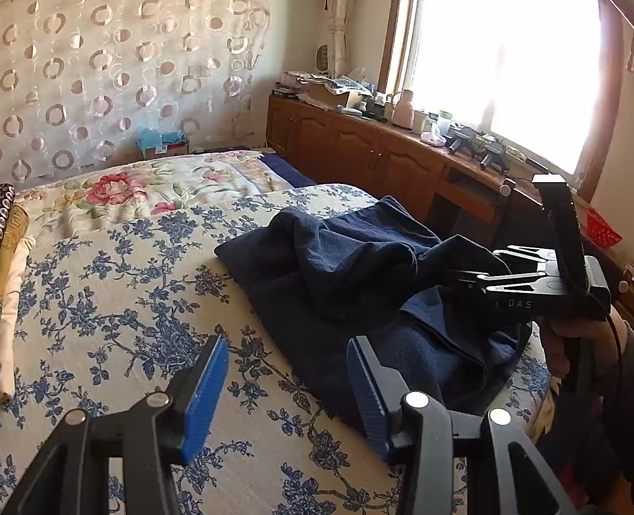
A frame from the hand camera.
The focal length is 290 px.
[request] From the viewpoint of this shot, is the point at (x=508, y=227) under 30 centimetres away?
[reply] no
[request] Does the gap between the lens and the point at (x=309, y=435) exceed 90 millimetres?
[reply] yes
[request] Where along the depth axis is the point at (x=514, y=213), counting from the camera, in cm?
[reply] 63.4
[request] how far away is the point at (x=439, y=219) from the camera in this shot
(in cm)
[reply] 140.7
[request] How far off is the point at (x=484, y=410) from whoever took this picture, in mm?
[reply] 207
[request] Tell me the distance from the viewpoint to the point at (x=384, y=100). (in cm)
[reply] 168.5
